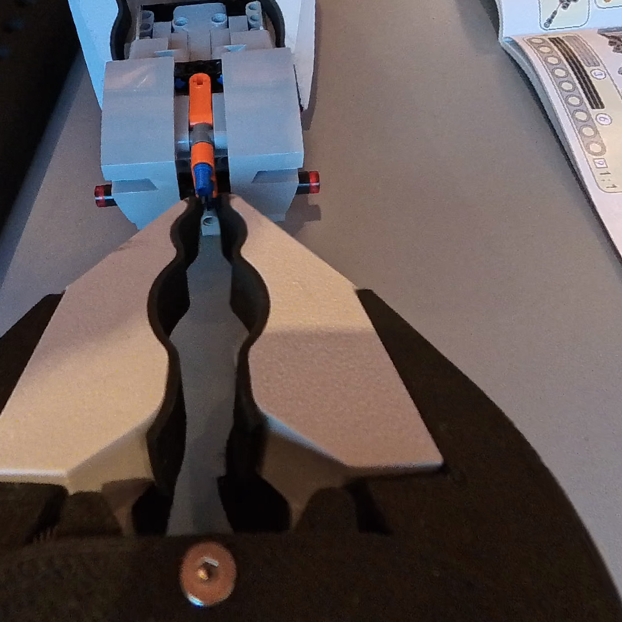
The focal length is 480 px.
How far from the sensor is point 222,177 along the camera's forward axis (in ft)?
0.515

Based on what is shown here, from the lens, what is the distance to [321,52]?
234 mm

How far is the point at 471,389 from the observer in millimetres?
84

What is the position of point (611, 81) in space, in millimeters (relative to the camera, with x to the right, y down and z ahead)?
(127, -103, 225)

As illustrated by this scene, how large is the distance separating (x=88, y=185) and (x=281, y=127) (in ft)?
0.321

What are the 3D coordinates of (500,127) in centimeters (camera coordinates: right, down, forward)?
(8.0, -8.4, 22.1)

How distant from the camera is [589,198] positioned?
0.208m

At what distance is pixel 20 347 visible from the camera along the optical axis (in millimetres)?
76

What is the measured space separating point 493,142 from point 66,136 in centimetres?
19.2

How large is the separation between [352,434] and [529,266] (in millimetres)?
144

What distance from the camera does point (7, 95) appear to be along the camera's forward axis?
7.09 inches

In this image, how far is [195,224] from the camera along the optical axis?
4.82 inches

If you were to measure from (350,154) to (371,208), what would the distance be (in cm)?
2.9

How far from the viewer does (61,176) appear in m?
0.188
